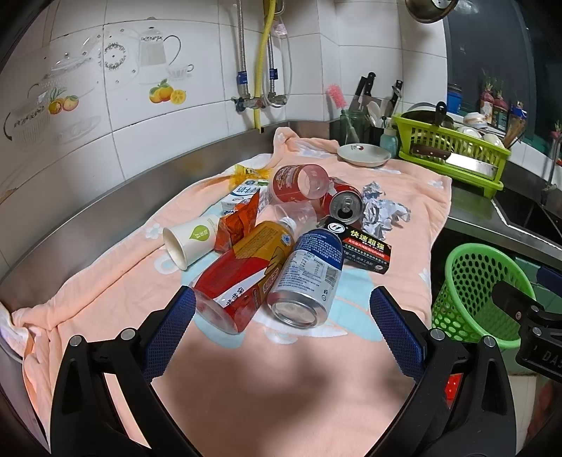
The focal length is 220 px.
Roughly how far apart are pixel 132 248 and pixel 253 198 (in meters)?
0.245

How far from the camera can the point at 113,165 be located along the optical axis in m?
0.316

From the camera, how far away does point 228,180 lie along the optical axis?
51.7 cm

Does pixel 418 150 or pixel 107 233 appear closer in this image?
pixel 107 233

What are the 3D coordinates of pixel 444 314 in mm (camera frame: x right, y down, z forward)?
(301, 161, 295)

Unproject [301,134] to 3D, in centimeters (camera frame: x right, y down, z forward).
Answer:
(7.6, -36.2, 78.6)

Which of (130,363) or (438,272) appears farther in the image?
(438,272)

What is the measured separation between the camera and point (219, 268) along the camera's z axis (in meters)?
0.216

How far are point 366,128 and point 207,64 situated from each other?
612 mm

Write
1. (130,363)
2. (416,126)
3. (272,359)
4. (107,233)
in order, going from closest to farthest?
(130,363) → (272,359) → (107,233) → (416,126)

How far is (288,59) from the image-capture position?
0.629m

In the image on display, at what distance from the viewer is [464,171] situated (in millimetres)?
466

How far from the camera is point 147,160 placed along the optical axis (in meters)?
0.383

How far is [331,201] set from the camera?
12.53 inches

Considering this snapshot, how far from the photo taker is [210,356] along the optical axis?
0.634 feet

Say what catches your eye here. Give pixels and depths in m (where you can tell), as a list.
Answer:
- paper cup (188, 240): 0.277 m
- blue-and-silver can (309, 273): 0.215 m
- green wastebasket (481, 291)
- red can (342, 205): 0.319 m
- black box (361, 248): 0.279 m
- orange wrapper (235, 226): 0.267 m

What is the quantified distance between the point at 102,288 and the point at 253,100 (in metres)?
0.572

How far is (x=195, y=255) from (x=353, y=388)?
0.261m
